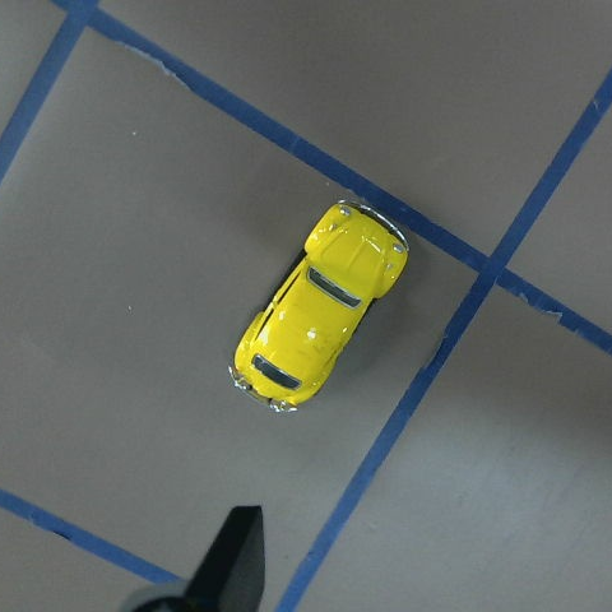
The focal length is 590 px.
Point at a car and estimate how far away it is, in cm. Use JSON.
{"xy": [352, 260], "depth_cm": 27.4}
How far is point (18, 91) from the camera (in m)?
0.275
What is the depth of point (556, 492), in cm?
32.8
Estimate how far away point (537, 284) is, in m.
0.309
